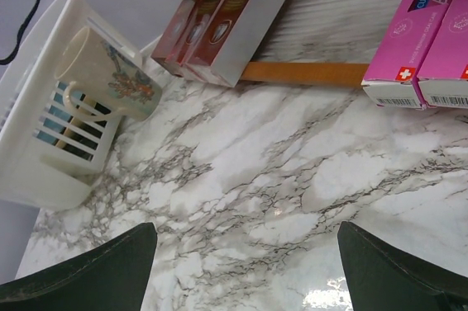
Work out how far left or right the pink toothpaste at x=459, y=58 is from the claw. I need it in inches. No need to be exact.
Right by 5 inches
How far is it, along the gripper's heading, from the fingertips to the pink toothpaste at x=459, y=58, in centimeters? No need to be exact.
10 centimeters
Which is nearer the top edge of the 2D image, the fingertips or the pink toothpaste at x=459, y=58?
The pink toothpaste at x=459, y=58
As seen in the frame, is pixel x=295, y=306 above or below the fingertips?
Below
